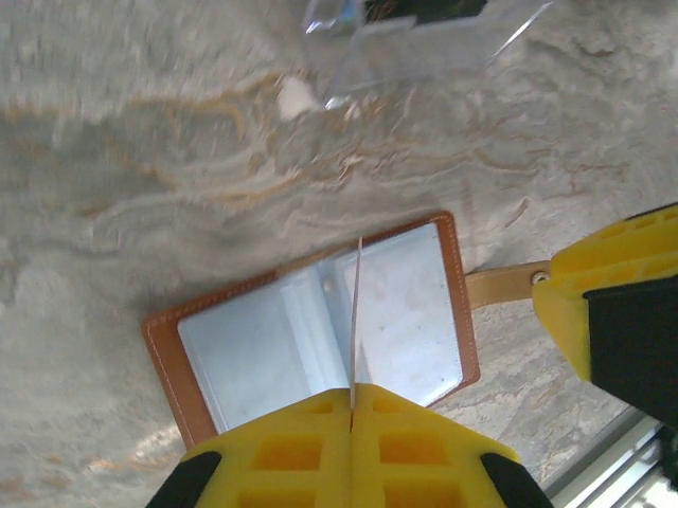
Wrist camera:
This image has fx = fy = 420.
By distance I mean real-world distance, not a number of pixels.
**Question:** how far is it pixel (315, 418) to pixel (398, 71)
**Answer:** About 176 millimetres.

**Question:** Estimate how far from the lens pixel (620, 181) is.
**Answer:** Somewhere near 292 millimetres.

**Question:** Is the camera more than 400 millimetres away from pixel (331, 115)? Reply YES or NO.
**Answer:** NO.

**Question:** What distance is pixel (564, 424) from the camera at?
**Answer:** 298 millimetres.

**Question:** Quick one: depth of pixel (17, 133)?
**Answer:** About 140 millimetres from the camera.

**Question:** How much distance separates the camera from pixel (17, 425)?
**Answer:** About 150 millimetres.

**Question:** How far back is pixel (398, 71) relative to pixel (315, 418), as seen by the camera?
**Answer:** Pixel (398, 71) sits 127 millimetres further back.

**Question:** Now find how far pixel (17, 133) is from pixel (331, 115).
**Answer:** They're about 118 millimetres apart.

